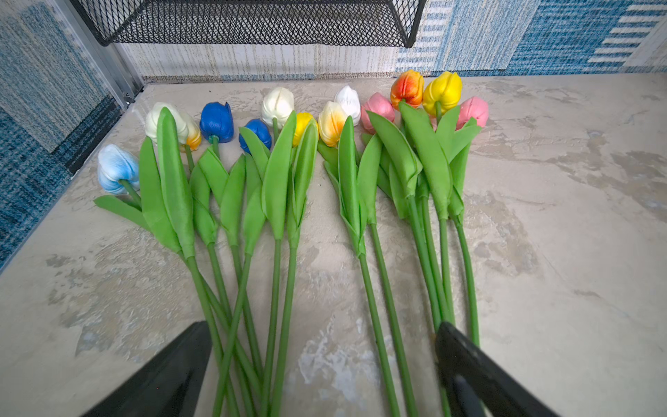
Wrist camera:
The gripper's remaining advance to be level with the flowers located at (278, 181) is 5 in.
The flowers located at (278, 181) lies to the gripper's left.
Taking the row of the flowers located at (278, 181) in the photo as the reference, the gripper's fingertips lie below it.
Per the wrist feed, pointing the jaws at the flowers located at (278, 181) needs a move up.
